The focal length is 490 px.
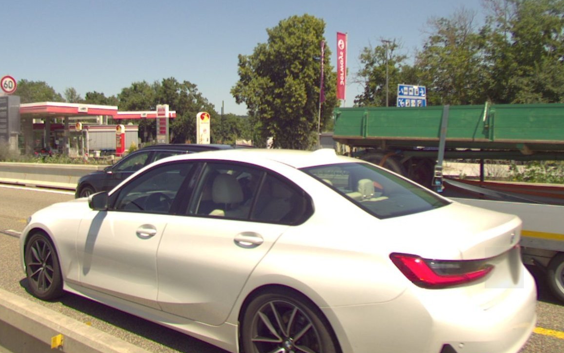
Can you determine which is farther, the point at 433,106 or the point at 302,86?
the point at 302,86

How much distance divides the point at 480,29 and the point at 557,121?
39.9m

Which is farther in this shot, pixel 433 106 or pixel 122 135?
pixel 122 135

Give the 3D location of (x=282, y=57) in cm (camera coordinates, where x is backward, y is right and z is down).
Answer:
(-3468, 2, -829)

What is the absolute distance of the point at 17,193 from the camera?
14404 millimetres

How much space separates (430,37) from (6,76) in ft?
141

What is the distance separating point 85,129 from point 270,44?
2483 cm

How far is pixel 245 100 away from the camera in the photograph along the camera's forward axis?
118 ft

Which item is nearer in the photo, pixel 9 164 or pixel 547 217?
pixel 547 217

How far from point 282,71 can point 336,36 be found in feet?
18.9

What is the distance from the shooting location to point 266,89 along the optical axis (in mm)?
36312

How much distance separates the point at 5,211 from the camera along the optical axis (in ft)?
34.7

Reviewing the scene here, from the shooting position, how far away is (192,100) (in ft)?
256

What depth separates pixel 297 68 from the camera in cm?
3400

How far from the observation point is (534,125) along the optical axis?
16.6ft

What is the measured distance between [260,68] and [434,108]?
33.1 meters

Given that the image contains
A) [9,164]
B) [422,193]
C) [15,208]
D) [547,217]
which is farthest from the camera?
[9,164]

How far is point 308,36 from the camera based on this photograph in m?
33.8

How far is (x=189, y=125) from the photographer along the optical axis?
75.3 meters

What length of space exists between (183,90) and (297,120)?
45.7m

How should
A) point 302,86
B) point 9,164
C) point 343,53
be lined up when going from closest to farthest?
point 9,164 < point 343,53 < point 302,86

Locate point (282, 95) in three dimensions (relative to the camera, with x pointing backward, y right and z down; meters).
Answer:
(-34.38, 0.01, -5.60)

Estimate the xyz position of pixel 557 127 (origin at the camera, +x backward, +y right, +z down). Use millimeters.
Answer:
(-4932, 2574, -469)
